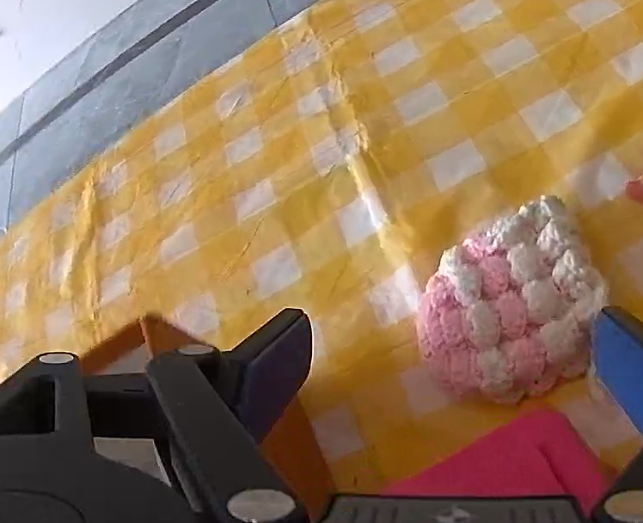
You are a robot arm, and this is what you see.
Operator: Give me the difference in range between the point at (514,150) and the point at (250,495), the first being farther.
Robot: 0.277 meters.
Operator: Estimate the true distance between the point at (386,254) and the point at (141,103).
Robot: 1.117 meters.
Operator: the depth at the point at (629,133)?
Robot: 0.314 meters.
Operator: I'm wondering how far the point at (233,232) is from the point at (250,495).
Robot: 0.359 meters.
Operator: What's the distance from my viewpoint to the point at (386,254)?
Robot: 0.358 meters.
